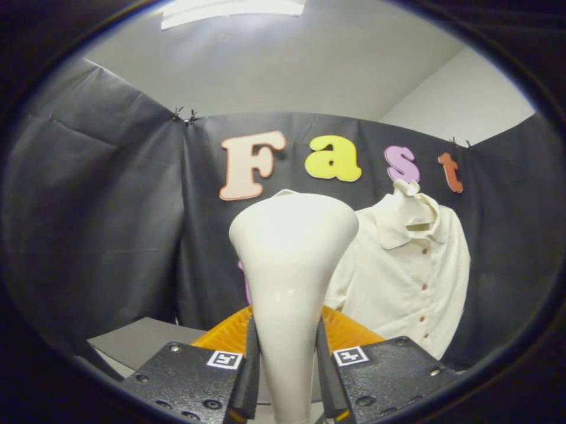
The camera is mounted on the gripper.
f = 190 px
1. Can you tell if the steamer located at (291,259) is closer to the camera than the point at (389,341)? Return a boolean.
False
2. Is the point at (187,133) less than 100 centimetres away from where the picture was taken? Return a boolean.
True
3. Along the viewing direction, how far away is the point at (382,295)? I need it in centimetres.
The point at (382,295) sits about 30.6 centimetres away.
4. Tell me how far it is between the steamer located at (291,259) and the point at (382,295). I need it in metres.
I get 0.318 metres.
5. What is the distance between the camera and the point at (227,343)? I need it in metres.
Roughly 0.075 metres.
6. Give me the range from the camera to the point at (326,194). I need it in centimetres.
Somewhere near 72.4 centimetres.
